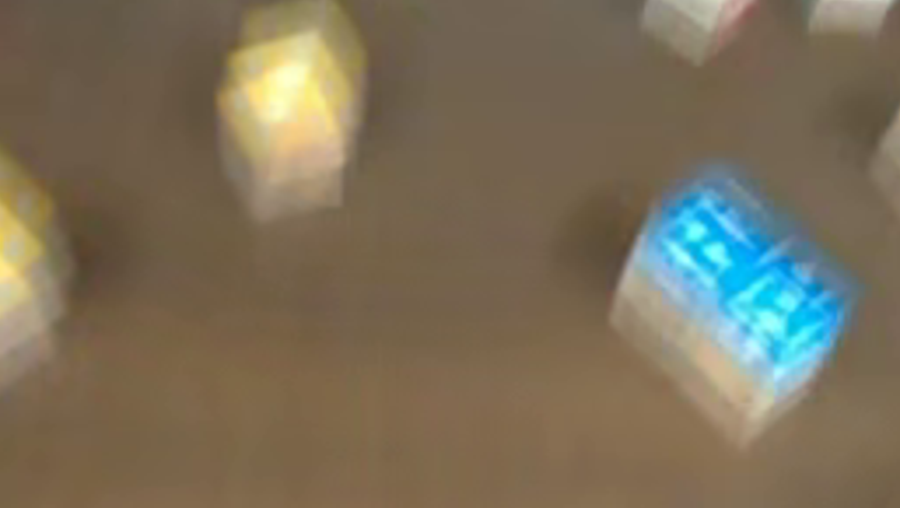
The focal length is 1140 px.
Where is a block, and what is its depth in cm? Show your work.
Position in the image: (733, 303)
Edges: (649, 222), (812, 381)
Apparent size = √((812 − 649)² + (381 − 222)²) = 228 px
Physical size ≈ 6.8 cm
Depth = focal length × physical size / apparent size = 1140 × 6.8 / 228 = 34.0 cm
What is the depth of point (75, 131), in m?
0.370
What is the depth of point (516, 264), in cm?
36.8
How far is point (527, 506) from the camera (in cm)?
32.2
